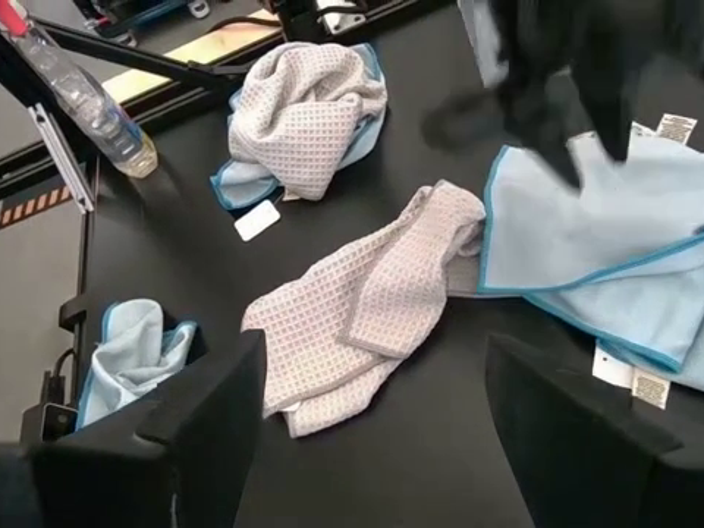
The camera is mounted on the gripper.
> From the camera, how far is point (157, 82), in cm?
72.7 cm
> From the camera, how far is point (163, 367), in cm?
43.2 cm
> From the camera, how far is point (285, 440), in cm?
41.0 cm
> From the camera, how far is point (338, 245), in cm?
49.9 cm
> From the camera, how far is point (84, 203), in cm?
64.3 cm
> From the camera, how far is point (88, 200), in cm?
64.2 cm
